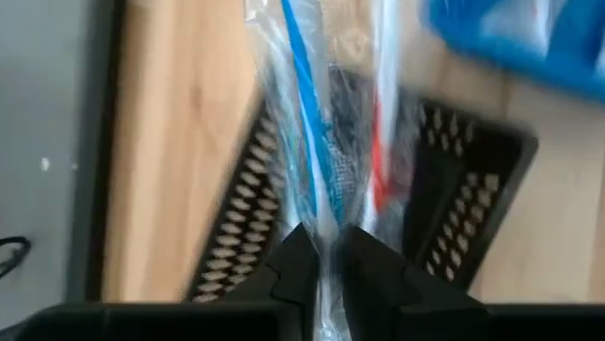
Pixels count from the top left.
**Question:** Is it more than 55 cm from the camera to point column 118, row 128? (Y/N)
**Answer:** N

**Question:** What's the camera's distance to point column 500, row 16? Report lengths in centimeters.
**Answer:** approx. 16.2 cm

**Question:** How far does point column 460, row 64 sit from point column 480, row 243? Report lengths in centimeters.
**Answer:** approx. 10.0 cm

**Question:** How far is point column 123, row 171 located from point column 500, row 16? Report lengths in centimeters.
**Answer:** approx. 25.2 cm

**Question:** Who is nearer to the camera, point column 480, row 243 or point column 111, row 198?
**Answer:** point column 480, row 243

